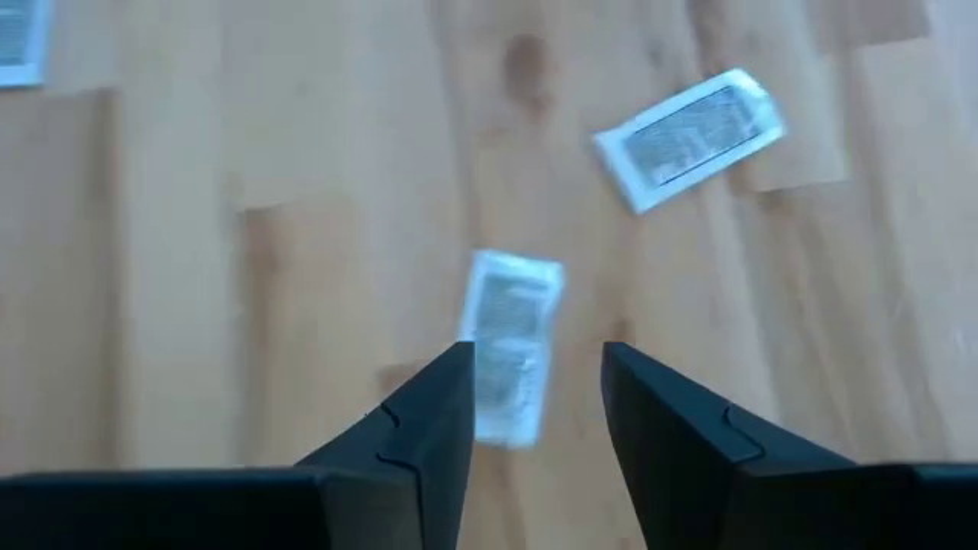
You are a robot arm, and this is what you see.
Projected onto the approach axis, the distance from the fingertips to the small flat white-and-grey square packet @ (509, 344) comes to 2 inches.
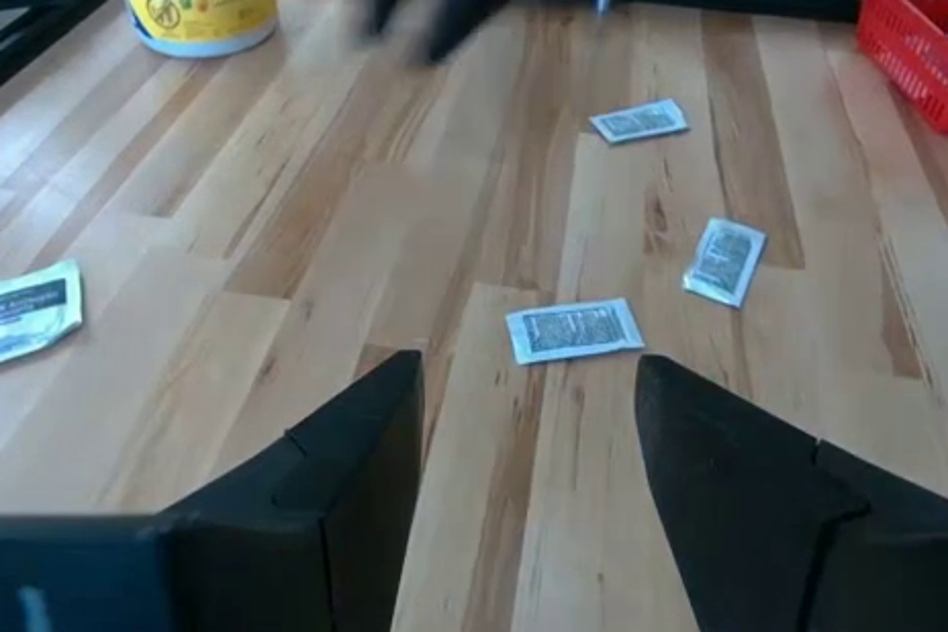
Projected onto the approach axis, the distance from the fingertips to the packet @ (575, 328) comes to 8 inches.
